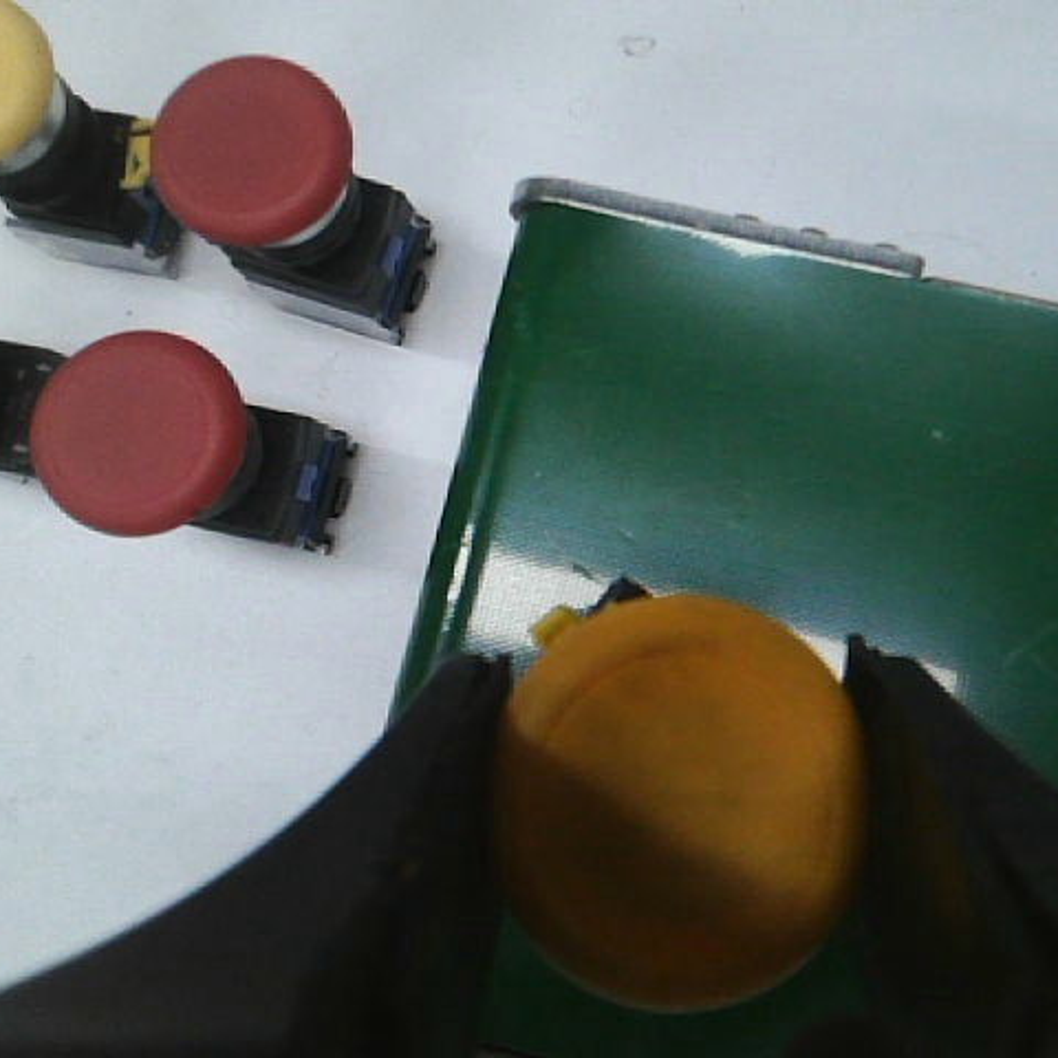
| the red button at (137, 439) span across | 3.8 cm |
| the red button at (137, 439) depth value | 19.6 cm |
